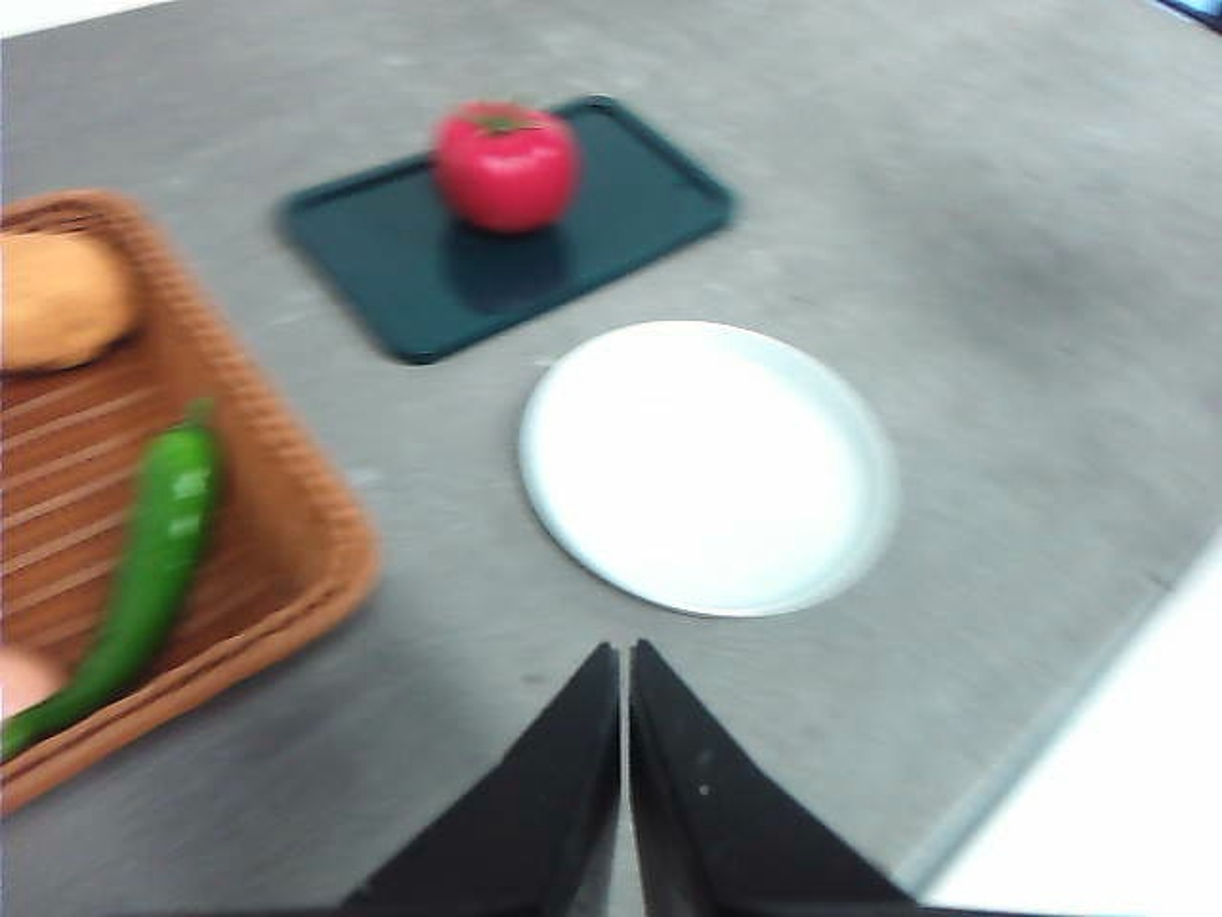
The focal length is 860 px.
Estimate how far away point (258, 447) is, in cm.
37.1
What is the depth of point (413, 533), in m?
0.418
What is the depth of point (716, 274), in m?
0.555
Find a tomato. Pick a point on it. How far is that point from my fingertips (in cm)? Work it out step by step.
Where the fingertips would meet: pixel (632, 667), depth ≈ 12.3 cm
Tomato: pixel (508, 165), depth ≈ 50.8 cm
Ahead = object depth − fingertip depth = 50.8 − 12.3 = 38.5 cm
Right of the fingertips ≈ -6.9 cm
Down from the fingertips ≈ -20.2 cm
Distance = √(ahead² + right² + down²) = √(38.5² + (-6.9)² + (-20.2)²) = 44.0 cm
